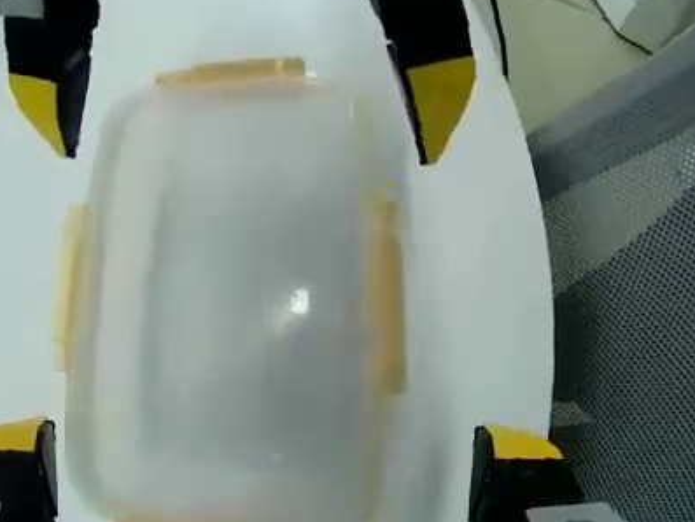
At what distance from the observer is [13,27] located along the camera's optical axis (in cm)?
5.7

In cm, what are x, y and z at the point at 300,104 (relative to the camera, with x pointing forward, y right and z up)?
(20.8, -2.5, 9.4)

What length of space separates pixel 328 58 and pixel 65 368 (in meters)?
0.25

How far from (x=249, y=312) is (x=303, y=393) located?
0.05 meters

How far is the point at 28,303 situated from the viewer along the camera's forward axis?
0.16 m

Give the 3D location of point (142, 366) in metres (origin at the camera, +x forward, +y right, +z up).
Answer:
(0.165, -0.103, -0.056)

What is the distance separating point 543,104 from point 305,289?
1.55 metres

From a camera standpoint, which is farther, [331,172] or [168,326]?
[331,172]

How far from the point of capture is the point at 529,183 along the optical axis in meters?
0.21

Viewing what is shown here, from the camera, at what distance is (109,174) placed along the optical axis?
0.19 m

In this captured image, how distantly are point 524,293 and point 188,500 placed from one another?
0.21 meters

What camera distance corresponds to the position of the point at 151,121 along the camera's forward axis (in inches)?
7.77

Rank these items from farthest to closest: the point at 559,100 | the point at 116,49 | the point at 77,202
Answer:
the point at 559,100
the point at 116,49
the point at 77,202

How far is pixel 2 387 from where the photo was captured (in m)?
0.15

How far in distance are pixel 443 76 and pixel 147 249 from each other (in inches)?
6.59

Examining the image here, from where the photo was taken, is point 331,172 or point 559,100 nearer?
point 331,172

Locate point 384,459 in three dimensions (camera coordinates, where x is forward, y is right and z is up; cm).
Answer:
(16.7, 2.3, -9.9)

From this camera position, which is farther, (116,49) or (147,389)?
(116,49)

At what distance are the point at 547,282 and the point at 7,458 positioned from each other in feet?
0.81

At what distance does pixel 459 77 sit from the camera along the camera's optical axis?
0.301 feet

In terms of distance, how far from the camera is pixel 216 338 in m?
0.17

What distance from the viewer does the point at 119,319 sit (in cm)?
16.9

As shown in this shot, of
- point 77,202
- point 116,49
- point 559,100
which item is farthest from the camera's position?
point 559,100
